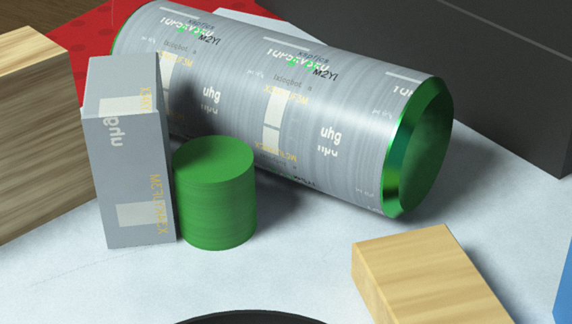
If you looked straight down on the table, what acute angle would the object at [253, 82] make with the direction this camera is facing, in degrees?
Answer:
56
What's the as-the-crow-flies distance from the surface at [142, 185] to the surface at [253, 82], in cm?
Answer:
5.5
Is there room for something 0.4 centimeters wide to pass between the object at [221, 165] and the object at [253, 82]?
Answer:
Yes
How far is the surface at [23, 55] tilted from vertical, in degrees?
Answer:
90
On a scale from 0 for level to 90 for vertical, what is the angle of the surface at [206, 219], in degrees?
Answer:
90
